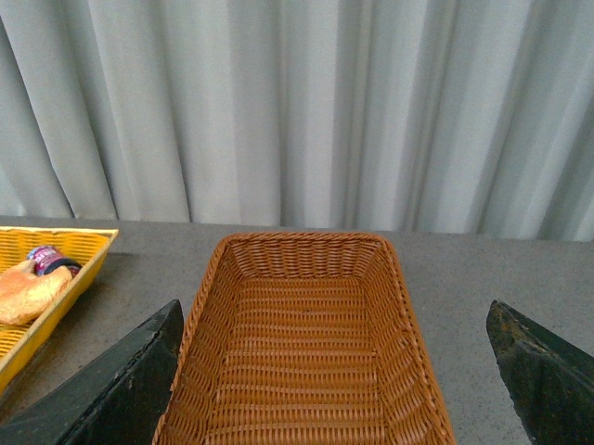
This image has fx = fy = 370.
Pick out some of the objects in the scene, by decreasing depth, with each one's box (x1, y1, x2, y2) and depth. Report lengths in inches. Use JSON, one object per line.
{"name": "gray curtain", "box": [0, 0, 594, 240], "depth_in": 23.0}
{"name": "yellow basket", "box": [0, 226, 118, 392], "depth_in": 21.8}
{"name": "purple cylindrical can", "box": [27, 246, 82, 276], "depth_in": 19.8}
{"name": "orange plush toy", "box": [0, 260, 72, 324], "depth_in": 17.4}
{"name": "brown wicker basket", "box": [153, 233, 455, 445], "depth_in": 17.4}

